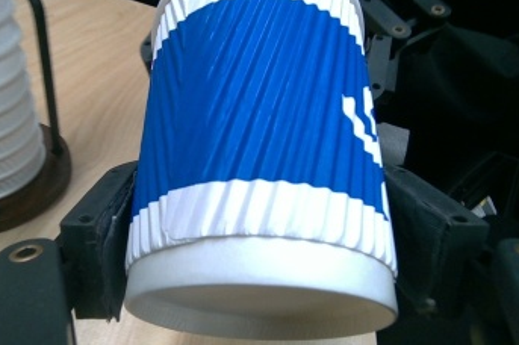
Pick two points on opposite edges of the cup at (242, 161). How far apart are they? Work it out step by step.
Real span ≈ 5.2 cm
Endpoints: (139, 161), (382, 161)
Span in the image = 382 - 139 = 243 px
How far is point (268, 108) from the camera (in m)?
0.063
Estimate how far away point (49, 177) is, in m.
0.224
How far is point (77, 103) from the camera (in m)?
0.308
